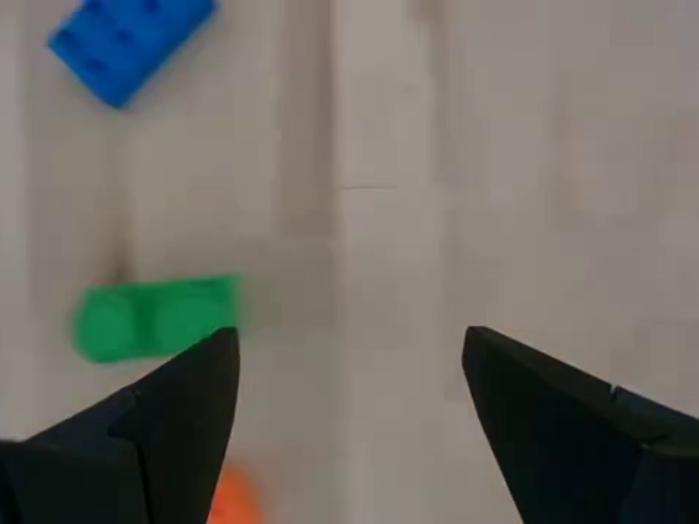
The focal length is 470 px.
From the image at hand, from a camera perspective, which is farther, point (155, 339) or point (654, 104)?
point (654, 104)

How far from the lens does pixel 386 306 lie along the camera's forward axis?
215 millimetres

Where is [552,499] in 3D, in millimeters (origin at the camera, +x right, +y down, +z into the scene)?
(32, 38, 77)

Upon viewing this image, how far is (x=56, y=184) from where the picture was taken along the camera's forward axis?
200 millimetres

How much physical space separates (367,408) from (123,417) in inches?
6.52

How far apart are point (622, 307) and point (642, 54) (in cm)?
11.3

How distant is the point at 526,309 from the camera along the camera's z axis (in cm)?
22.1

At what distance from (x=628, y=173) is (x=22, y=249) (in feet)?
0.904

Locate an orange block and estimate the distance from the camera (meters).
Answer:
(229, 499), 0.206 meters

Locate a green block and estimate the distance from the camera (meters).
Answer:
(152,319), 0.190 meters

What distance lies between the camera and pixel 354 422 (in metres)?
0.216

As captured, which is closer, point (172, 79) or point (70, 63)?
point (70, 63)

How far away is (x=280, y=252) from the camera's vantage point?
0.688 feet

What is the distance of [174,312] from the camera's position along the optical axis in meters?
0.188

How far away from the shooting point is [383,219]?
0.700 ft

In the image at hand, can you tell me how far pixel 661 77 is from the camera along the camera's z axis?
0.222 m

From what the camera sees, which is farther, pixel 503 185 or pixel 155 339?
pixel 503 185

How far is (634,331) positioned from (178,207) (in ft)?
0.702

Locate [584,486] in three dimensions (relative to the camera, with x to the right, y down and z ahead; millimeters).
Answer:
(33, 32, 70)
